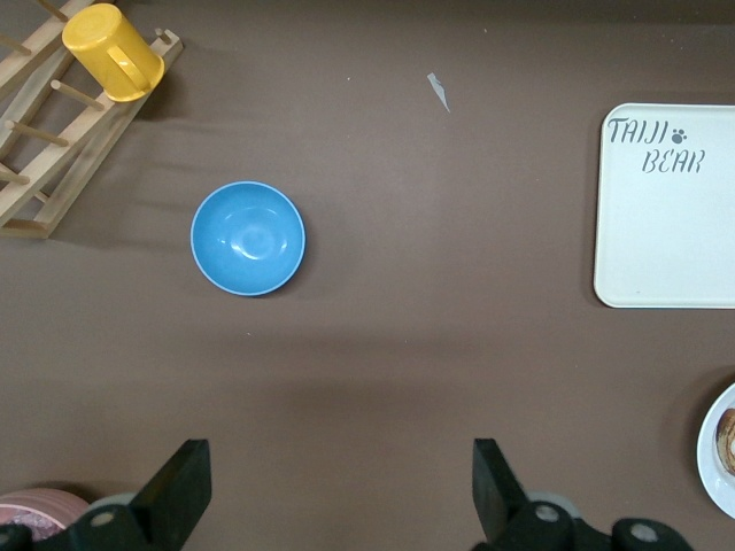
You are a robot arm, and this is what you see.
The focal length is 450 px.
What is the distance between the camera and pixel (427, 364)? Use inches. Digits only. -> 23.3
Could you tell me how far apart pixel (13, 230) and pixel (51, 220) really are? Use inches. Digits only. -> 1.7
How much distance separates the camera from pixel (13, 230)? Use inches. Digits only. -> 20.4
